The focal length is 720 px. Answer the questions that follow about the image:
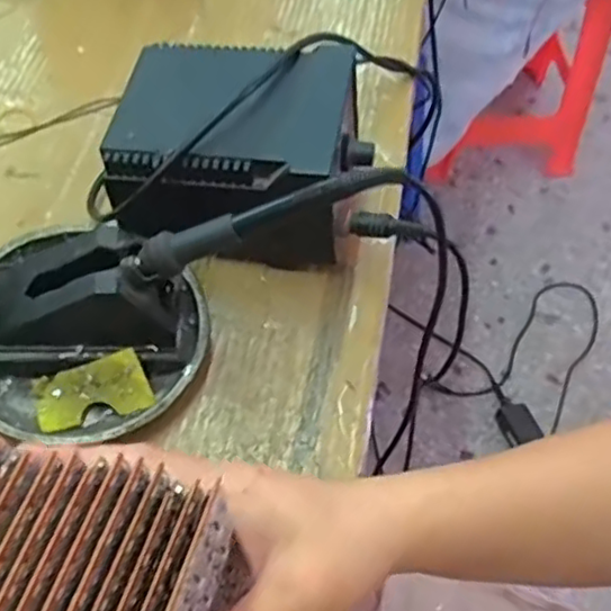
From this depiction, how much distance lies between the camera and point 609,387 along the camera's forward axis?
1355 mm

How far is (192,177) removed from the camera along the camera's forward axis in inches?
16.26

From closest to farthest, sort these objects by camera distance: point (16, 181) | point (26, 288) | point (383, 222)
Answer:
point (26, 288) < point (383, 222) < point (16, 181)

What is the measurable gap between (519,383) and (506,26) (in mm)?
649

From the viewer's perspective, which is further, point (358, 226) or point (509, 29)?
point (509, 29)

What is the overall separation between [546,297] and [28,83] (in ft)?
3.84

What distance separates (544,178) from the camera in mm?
1671

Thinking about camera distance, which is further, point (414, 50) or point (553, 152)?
point (553, 152)

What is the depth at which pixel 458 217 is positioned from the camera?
1.53 meters

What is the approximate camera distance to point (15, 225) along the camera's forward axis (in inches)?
19.49

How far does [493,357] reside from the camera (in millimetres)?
1375

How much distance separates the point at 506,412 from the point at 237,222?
103.3 cm

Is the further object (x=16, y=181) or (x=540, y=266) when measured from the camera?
(x=540, y=266)

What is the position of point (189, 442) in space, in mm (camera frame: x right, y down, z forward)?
(-66, 78, 405)

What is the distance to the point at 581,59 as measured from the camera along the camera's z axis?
1.48 metres

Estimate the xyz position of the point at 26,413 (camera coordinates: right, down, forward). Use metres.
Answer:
(-0.156, 0.060, 0.399)

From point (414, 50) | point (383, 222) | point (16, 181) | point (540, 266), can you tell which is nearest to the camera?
point (383, 222)

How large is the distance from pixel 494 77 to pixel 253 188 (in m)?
1.09

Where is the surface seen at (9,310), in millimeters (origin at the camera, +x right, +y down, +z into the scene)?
(-164, 3, 398)

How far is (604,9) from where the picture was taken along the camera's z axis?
1.38 metres

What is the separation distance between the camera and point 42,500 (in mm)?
229

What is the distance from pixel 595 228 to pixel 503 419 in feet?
1.87

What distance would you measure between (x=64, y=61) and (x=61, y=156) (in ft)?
0.36
